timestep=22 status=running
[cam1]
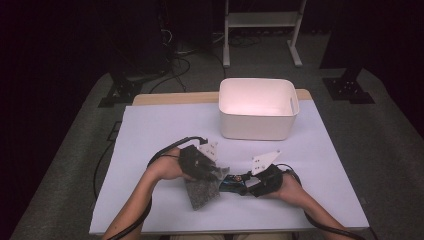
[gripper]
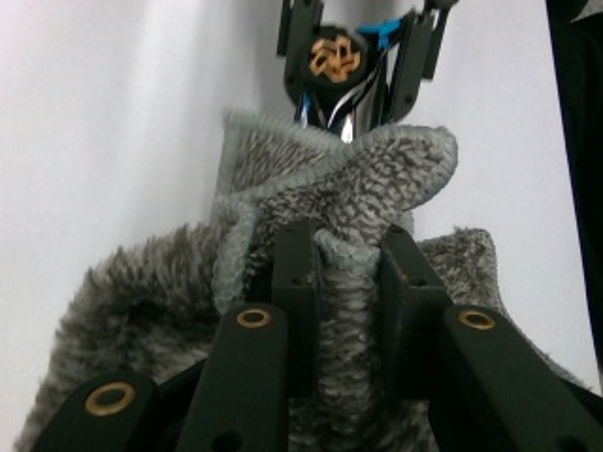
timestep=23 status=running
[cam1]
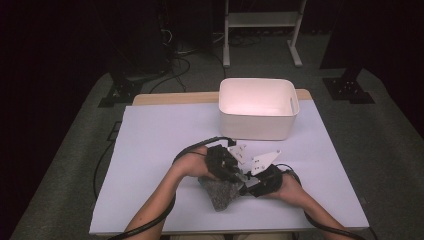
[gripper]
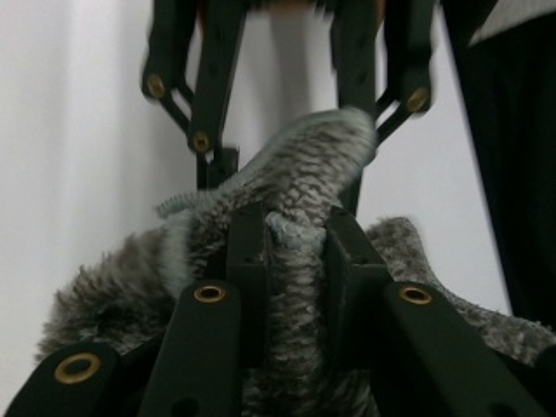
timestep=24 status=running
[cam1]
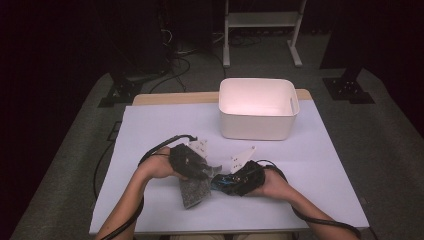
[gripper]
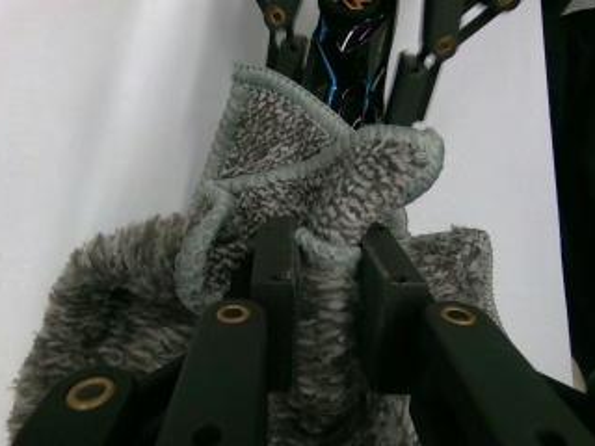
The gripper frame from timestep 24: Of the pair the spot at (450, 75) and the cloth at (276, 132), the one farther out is the spot at (450, 75).
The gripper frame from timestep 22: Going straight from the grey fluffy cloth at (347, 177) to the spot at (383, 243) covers 0.02m.
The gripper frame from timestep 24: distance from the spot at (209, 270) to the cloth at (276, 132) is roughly 0.04m
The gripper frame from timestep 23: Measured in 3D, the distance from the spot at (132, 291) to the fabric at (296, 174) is 0.05m.
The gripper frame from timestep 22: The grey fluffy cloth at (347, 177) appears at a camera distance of 0.10m.
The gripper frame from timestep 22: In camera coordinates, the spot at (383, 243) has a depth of 0.09m.
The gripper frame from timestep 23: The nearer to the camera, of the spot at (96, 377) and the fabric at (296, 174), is the spot at (96, 377).
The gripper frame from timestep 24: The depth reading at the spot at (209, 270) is 0.10m.
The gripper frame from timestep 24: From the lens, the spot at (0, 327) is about 0.16m away.
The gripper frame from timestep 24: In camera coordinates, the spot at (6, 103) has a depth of 0.19m.
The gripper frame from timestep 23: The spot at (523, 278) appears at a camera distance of 0.26m.
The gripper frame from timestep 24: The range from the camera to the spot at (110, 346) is 0.10m.
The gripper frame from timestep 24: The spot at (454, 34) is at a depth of 0.14m.
